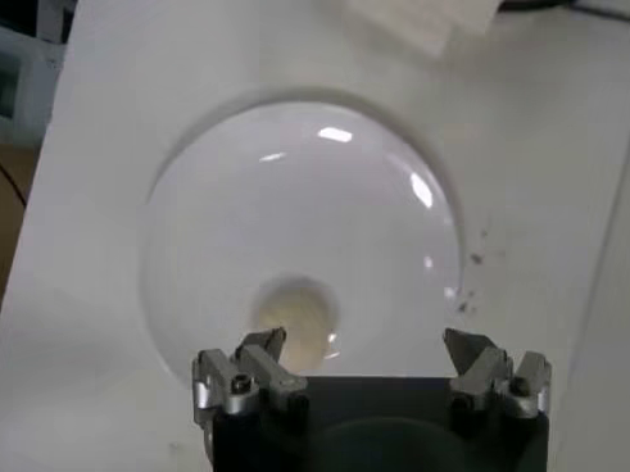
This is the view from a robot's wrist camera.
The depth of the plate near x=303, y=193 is 43 centimetres.
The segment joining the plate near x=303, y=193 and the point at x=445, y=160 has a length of 16 centimetres.
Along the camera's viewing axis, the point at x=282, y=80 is 42 centimetres out.
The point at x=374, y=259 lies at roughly 44 centimetres from the camera.
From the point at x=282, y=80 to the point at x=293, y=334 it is 26 centimetres.
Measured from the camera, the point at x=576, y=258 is 46 centimetres away.
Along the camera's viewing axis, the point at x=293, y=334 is 43 centimetres out.
